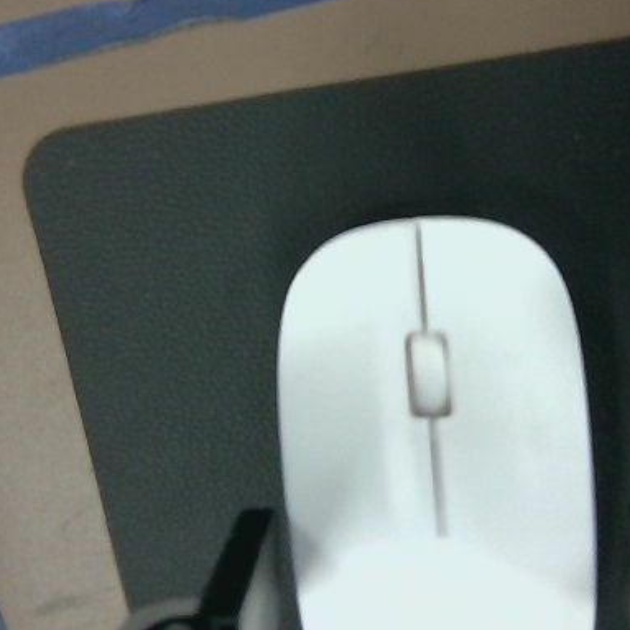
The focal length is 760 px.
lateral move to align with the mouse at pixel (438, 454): 0.003 m to the left
